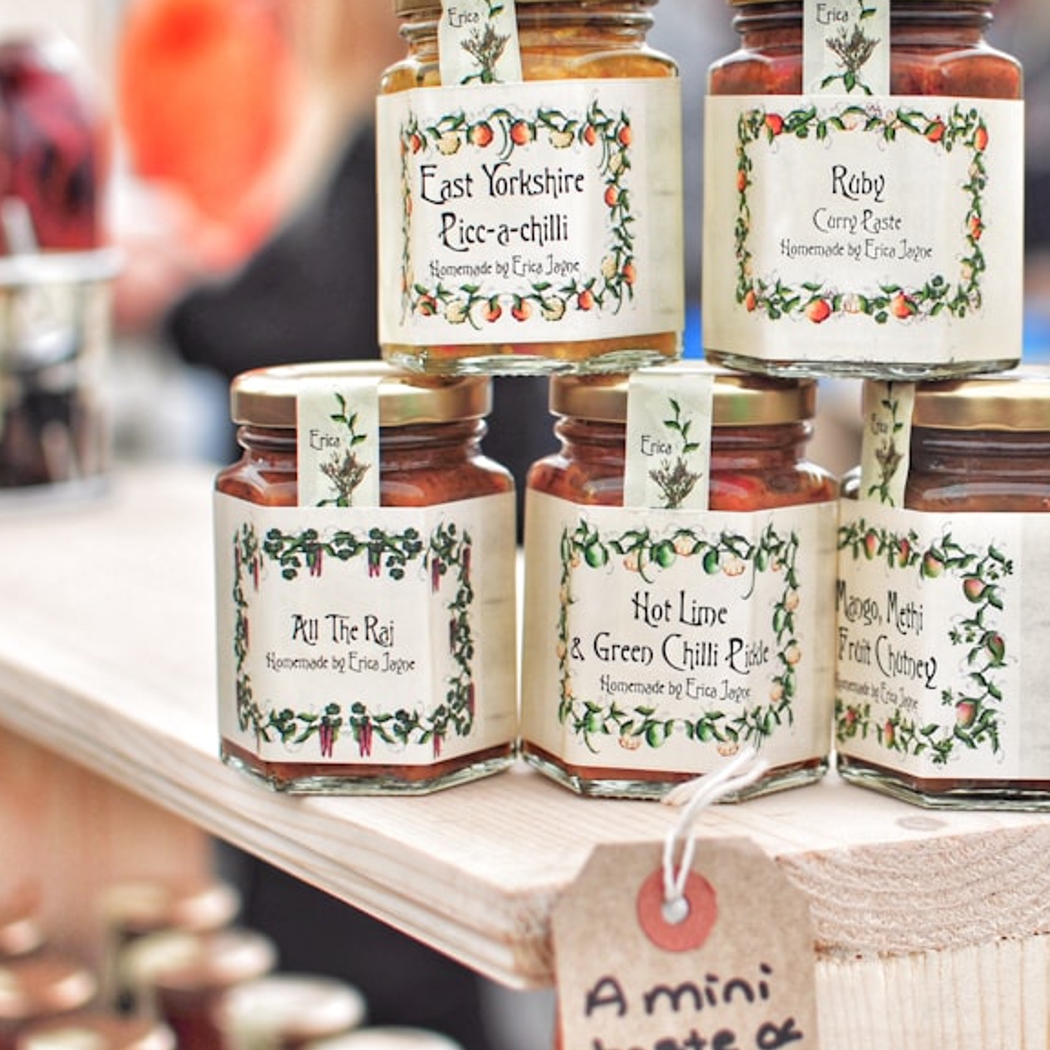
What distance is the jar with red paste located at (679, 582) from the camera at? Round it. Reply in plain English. That's 65 centimetres.
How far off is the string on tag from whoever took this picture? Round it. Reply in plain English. Roughly 61 centimetres from the viewpoint.
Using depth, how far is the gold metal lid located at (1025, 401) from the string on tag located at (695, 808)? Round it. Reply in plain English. They're about 11 centimetres apart.
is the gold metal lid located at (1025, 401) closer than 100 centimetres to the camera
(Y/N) Y.
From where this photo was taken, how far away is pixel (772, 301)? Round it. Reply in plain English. About 66 centimetres from the camera.
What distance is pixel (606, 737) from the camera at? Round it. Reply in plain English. It's 65 centimetres away.
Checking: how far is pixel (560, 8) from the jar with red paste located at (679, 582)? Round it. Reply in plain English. Roughly 12 centimetres in a straight line.
